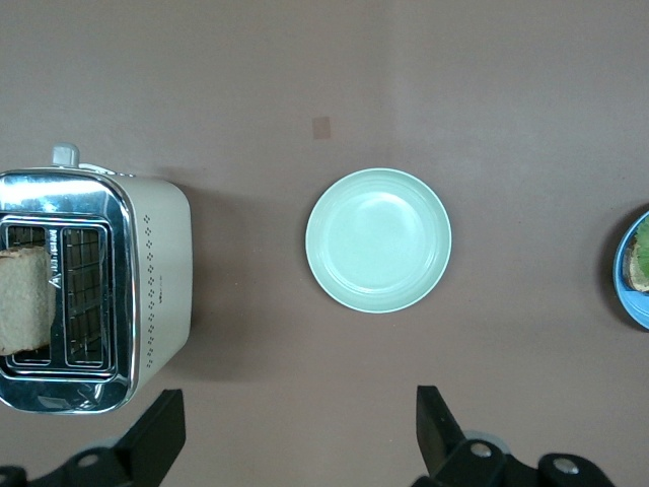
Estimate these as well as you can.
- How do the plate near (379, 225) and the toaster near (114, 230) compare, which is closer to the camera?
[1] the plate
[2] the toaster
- 2
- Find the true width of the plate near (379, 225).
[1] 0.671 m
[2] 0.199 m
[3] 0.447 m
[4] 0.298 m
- 2
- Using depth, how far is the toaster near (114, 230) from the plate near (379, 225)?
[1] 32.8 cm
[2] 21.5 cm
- 1
